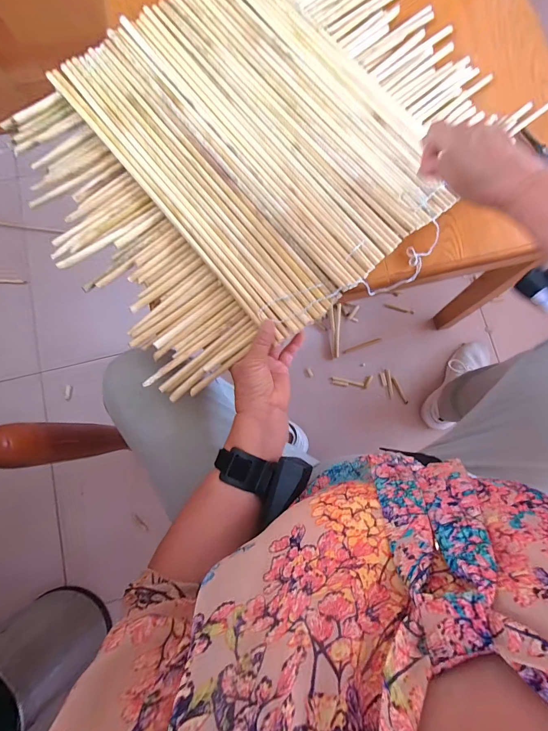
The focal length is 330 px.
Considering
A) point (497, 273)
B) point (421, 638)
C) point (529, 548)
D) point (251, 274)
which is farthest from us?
point (497, 273)

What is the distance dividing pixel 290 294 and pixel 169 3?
0.473 m

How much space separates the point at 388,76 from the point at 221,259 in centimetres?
36.2

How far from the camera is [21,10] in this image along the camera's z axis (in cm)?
83.8

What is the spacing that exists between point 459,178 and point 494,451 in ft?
1.055

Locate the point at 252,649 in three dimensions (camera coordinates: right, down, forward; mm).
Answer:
(-11, 156, 173)

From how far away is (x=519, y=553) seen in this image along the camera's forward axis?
179 mm

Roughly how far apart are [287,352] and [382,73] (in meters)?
0.418

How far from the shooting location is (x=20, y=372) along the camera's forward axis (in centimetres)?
88.7

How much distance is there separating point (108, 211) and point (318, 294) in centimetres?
30.0

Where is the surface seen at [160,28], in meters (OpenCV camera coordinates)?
(-0.156, -0.472, 0.495)

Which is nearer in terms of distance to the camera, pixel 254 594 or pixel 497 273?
pixel 254 594

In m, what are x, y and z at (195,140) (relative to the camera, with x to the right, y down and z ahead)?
(-0.102, -0.300, 0.463)

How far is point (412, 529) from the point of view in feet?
0.683

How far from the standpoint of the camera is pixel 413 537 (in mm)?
203

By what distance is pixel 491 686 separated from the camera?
13.4cm

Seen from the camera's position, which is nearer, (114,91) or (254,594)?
(254,594)

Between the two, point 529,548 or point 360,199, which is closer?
point 529,548

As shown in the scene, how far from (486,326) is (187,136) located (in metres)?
0.838

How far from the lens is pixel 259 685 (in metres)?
0.155

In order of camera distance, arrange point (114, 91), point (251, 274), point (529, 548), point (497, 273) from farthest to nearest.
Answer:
point (497, 273), point (114, 91), point (251, 274), point (529, 548)

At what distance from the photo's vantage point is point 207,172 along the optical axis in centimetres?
45.2

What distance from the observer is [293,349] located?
438 millimetres
